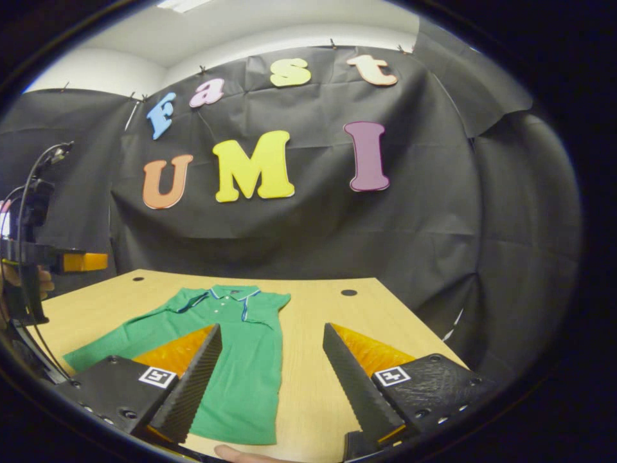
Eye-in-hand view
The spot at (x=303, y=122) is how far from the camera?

about 71.3 centimeters

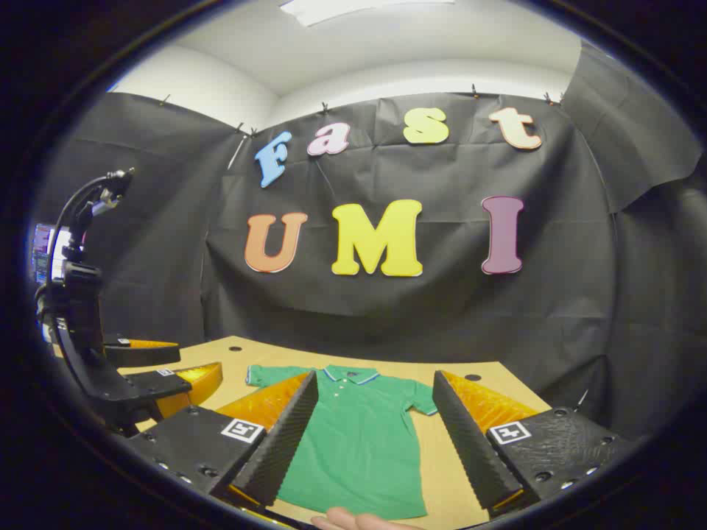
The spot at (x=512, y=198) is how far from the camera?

about 65.3 centimeters

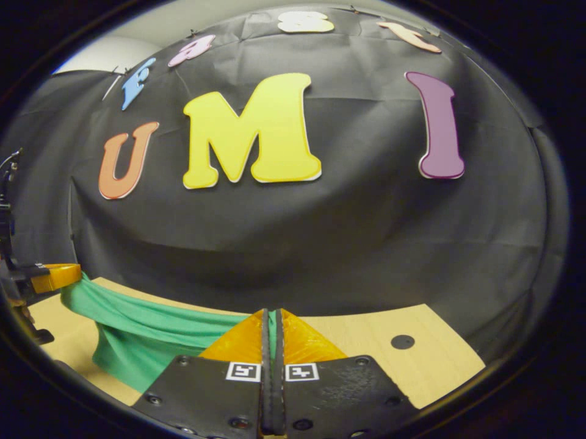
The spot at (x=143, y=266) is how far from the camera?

about 46.1 centimeters

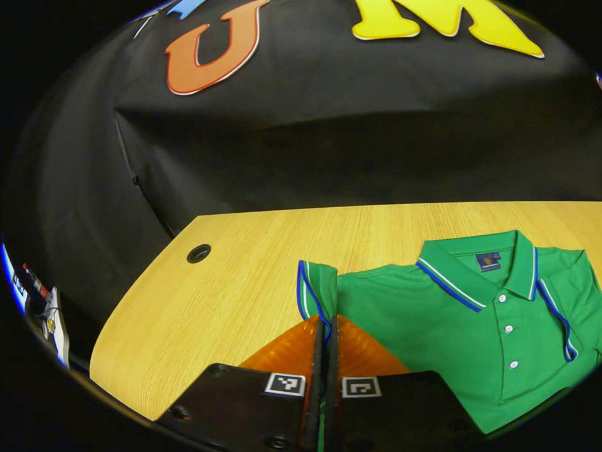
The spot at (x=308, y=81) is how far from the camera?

about 25.2 centimeters

